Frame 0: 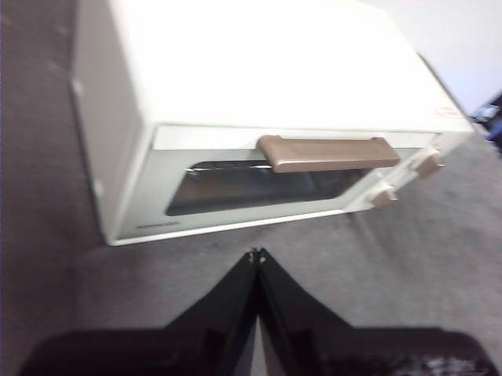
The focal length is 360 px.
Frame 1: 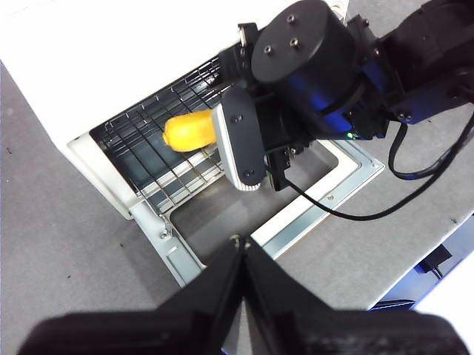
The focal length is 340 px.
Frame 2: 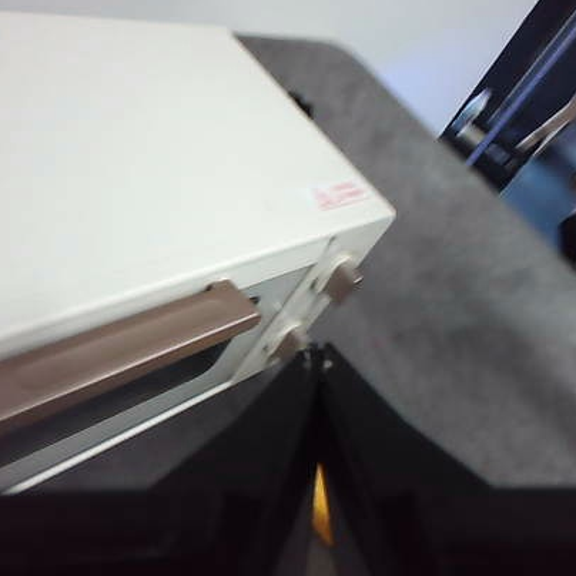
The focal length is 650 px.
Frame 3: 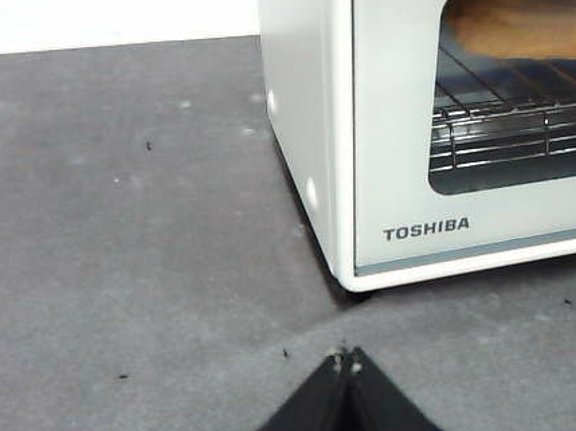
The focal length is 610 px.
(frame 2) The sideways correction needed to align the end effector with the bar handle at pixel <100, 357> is 3.5in to the left.
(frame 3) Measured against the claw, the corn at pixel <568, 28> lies right.
